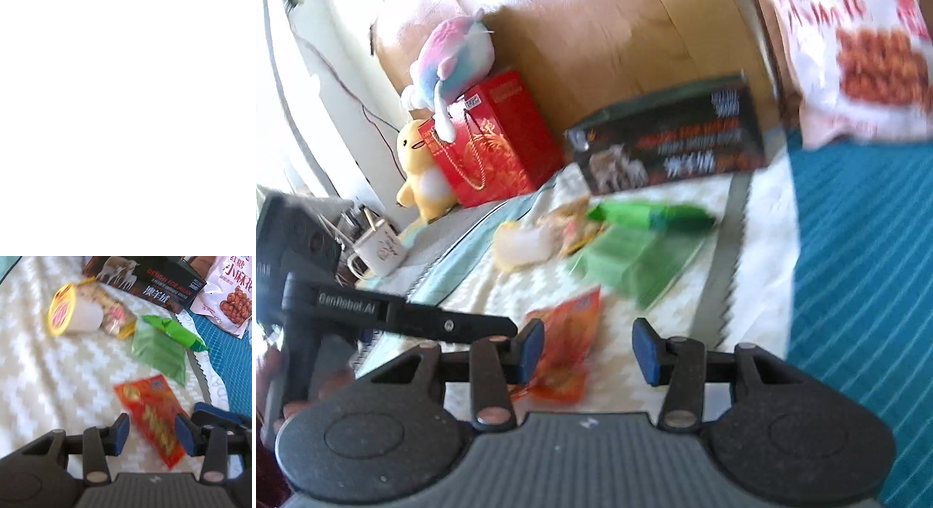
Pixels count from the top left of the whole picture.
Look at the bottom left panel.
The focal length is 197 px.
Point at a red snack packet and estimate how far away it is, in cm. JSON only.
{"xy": [154, 422], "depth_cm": 18.0}
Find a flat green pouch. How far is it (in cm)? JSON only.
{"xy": [159, 352], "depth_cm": 22.1}
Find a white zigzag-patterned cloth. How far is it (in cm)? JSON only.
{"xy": [18, 375], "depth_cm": 12.1}
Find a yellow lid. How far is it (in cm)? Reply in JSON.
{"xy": [71, 312], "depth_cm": 14.6}
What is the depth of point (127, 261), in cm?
24.5
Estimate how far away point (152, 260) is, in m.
0.26
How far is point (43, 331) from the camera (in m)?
0.15
